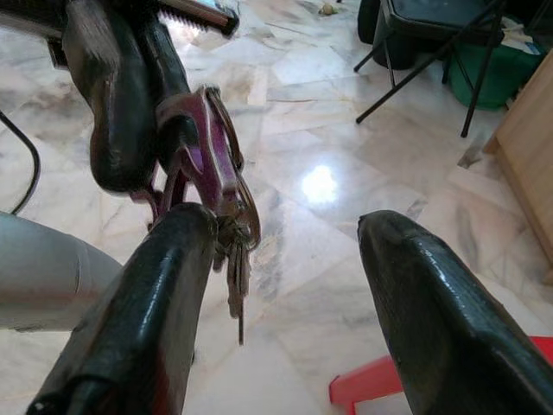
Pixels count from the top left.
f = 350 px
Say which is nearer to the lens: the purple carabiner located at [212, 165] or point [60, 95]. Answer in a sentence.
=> The purple carabiner located at [212, 165] is the nearer one.
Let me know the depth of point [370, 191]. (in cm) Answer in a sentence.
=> It's about 117.1 centimeters away.
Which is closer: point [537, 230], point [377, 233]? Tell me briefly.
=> Should be point [377, 233].
